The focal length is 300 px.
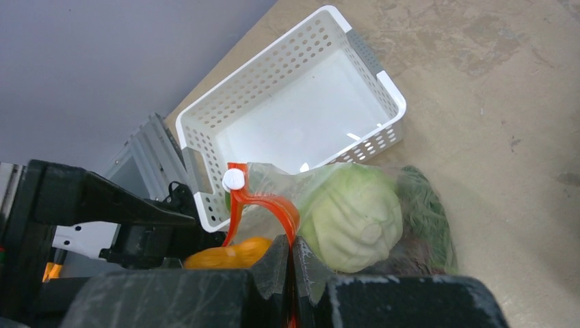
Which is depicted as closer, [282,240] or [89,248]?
[282,240]

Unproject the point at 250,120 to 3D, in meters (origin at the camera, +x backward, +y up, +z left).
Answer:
(-0.516, 0.082, 0.077)

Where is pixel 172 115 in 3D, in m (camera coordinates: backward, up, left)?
(-0.621, 0.109, 0.259)

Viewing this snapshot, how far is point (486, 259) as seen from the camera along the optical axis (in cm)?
32.4

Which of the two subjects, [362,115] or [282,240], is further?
[362,115]

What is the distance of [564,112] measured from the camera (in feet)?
1.086

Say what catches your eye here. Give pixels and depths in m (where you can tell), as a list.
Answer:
- orange-red zipper [263, 201]
- pale green cabbage [352, 215]: 0.223 m

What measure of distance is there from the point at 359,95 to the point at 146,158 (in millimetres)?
439

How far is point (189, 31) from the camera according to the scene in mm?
551

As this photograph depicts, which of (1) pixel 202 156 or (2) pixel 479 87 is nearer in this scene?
(2) pixel 479 87

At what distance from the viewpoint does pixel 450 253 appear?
33.6 centimetres

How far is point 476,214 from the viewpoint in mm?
340

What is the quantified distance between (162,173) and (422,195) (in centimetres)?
46.6

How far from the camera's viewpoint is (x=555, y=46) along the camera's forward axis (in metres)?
0.354

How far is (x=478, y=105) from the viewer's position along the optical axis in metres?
0.371

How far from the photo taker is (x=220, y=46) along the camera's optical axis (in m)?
0.605

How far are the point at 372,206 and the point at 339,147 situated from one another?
20.9cm

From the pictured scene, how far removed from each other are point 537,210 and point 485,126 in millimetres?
110
